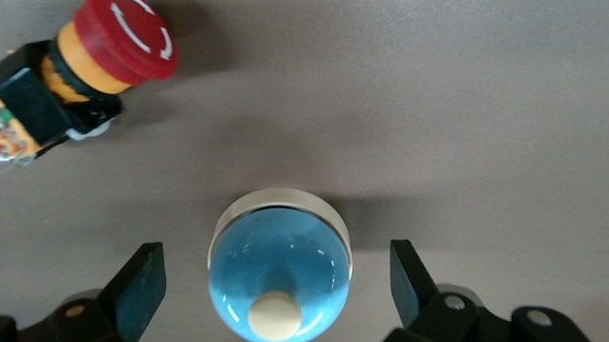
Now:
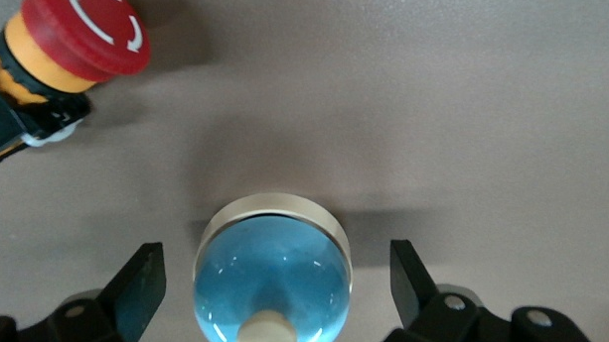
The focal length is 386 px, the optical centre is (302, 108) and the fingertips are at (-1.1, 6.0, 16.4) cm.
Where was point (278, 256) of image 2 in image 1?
[286, 244]
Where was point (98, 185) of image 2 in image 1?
[125, 177]
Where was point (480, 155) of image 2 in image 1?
[469, 158]
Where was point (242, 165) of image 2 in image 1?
[255, 161]
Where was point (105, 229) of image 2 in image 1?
[129, 217]
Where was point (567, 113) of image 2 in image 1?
[548, 122]
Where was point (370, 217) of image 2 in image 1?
[369, 211]
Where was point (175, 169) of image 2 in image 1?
[194, 164]
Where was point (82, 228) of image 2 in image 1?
[108, 216]
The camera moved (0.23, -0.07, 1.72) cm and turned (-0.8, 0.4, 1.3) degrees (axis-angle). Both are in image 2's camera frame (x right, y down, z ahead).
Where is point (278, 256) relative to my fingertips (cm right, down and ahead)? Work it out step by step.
In image 1: (286, 244)
Lens distortion: small
With the camera's turn undone = (286, 244) rotated by (0.8, -0.4, -1.3) degrees = (286, 238)
Disparity in y = 238 - 256 = -18 px
Pixels from centre = 238 - 108 = 130 px
Depth = (focal length * move down - pixels from centre * move ahead) / disparity = (386 * (-0.07) - 130 * 1.72) / (-18) = (-27.02 - 223.6) / (-18) = -250.62 / (-18) = 13.9 cm
Right of the camera = (x - centre x) * depth / focal length = (278 - 302) * 13.9 / 386 = -0.9 cm
Down from the camera = (y - centre y) * depth / focal length = (256 - 108) * 13.9 / 386 = 5.3 cm
Offset = (right, down, depth) - fingertips = (-0.9, 5.3, 13.9) - (-1.1, 6.0, 16.4) = (0.2, -0.7, -2.5) cm
Would the fingertips close on that exact spot? yes
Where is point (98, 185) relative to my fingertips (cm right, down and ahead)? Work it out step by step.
In image 1: (125, 177)
Lens distortion: small
With the camera's turn undone = (125, 177) rotated by (0.8, -0.4, -1.3) degrees = (124, 176)
Disparity in x = 124 - 98 = 26 px
Pixels from centre = 124 - 302 = -178 px
Depth = (focal length * move right - pixels from centre * move ahead) / disparity = (386 * 0.23 - (-178) * 1.72) / 26 = (88.78 - (-306.16)) / 26 = 394.94 / 26 = 15.2 cm
Right of the camera = (x - centre x) * depth / focal length = (98 - 302) * 15.2 / 386 = -8.0 cm
Down from the camera = (y - centre y) * depth / focal length = (185 - 108) * 15.2 / 386 = 3.0 cm
Offset = (right, down, depth) - fingertips = (-8.0, 3.0, 15.2) - (-1.1, 6.0, 16.4) = (-6.9, -3.0, -1.2) cm
Would the fingertips close on that exact spot? no
